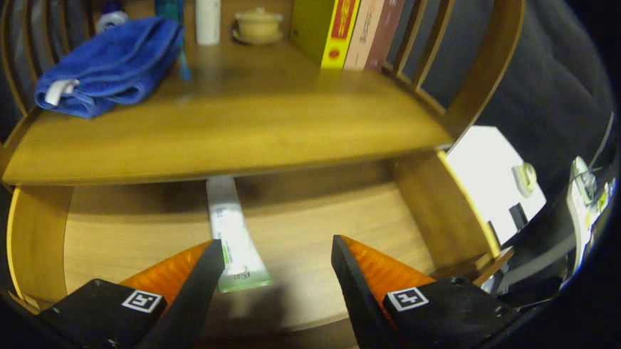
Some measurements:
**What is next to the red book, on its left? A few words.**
A yellow and green box or book

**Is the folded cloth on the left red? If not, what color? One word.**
Blue

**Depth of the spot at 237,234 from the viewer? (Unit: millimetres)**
247 millimetres.

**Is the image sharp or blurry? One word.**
Blurry

